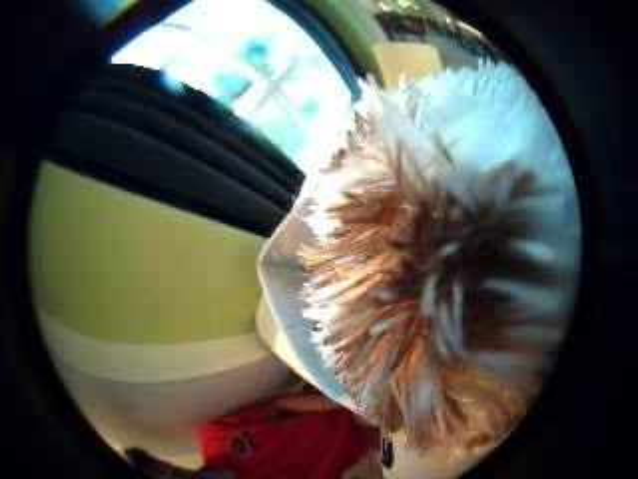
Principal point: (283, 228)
The point at column 276, row 332 is at a depth of 0.397 m.
The distance from the camera to the point at column 290, row 358 is 0.340 m.
